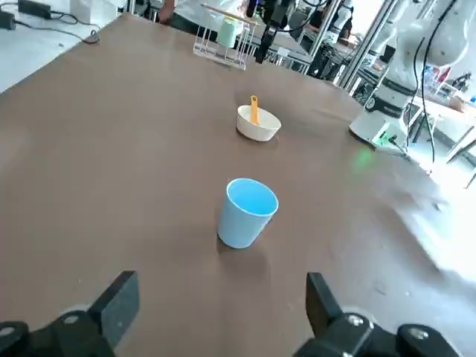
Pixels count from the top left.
Find the true width of the blue cup at 245,216. Report lengths in centimeters. Use a full sentence.
Answer:
The span of the blue cup at 245,216 from edge to edge is 6.5cm.
How far does the camera sit from the blue cup at 245,216? Report lengths in centimeters. Use a full sentence.
Answer:
Looking through the camera, the blue cup at 245,216 is about 37.2cm away.
The blue cup at 245,216 — real length? Report lengths in centimeters. Use a full sentence.
Answer:
At its longest, the blue cup at 245,216 measures roughly 10.3cm.
